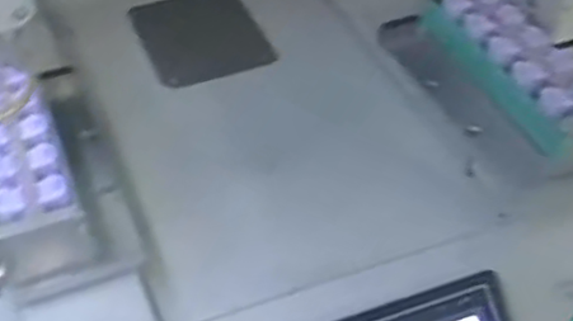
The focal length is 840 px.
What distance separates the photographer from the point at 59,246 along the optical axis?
0.523 meters

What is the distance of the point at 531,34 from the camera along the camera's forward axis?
663 millimetres

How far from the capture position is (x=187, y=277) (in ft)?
1.904

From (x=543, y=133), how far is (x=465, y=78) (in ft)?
0.292

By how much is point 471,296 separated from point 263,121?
0.762 ft

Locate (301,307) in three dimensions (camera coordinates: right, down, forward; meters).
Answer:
(0.010, 0.101, 0.577)

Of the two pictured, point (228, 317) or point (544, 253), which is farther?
point (544, 253)

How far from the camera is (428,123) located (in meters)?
0.681

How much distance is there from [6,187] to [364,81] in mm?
327

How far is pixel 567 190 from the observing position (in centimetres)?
62.0

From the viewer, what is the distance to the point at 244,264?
1.970 feet

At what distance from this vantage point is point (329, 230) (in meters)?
0.631

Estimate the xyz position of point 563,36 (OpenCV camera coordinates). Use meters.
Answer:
(0.248, -0.111, 0.769)

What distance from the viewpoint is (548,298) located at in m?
0.621

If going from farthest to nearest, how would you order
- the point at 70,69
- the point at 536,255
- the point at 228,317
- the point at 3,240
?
1. the point at 70,69
2. the point at 536,255
3. the point at 228,317
4. the point at 3,240

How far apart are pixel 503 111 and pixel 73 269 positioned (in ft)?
1.079

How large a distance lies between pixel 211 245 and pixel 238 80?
0.200 m

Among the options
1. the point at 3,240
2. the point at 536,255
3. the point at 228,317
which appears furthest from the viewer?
the point at 536,255

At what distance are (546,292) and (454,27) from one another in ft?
0.725

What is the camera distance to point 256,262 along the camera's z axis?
1.981ft

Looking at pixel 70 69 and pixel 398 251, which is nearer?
pixel 398 251

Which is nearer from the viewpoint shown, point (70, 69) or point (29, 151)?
point (29, 151)

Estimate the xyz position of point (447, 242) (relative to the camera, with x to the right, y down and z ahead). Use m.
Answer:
(0.118, 0.061, 0.623)
